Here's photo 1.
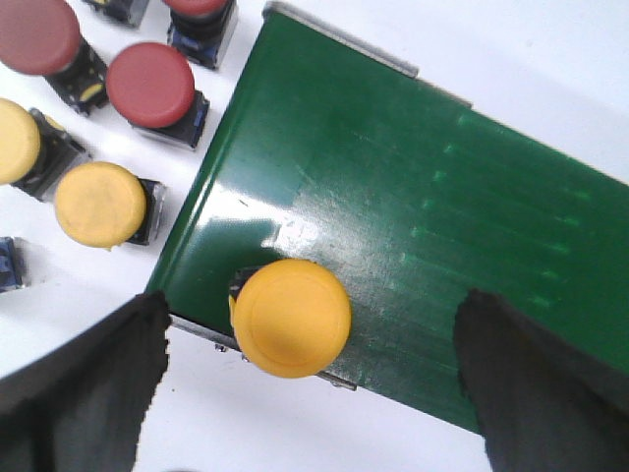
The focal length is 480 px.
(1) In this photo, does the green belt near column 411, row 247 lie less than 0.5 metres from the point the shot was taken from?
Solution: yes
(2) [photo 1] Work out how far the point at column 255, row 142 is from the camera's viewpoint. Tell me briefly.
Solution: Close to 0.230 metres.
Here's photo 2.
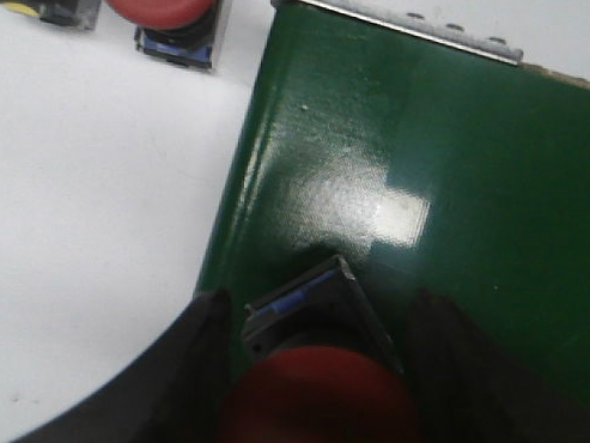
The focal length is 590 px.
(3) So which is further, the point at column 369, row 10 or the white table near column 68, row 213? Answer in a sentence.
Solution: The white table near column 68, row 213 is further away.
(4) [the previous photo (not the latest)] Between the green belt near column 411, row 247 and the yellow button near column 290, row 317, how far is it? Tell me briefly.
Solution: Roughly 0.090 metres.
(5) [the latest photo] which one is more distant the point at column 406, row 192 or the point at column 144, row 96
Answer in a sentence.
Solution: I think the point at column 144, row 96.
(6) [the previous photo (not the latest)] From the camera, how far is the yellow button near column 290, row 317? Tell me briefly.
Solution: About 0.172 metres from the camera.
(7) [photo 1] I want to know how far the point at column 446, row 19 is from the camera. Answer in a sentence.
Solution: It's roughly 0.318 metres from the lens.
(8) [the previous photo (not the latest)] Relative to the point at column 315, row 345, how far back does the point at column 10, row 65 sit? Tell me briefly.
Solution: By about 0.037 metres.
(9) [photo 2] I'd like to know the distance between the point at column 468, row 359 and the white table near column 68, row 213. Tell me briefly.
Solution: Roughly 0.198 metres.
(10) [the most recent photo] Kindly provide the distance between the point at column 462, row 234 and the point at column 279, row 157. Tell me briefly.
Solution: roughly 0.063 metres
